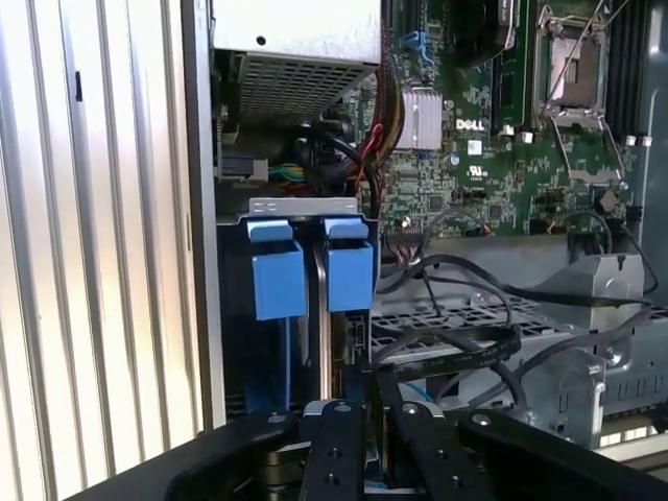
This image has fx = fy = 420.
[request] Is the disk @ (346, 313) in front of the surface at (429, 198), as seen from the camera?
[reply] Yes.
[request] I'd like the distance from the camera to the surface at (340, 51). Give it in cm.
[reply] 15.3 cm.
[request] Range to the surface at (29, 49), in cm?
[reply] 26.1 cm.
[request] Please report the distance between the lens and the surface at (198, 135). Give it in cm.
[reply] 13.7 cm.
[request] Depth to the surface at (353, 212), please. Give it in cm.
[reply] 17.2 cm.
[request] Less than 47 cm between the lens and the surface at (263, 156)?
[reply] Yes.
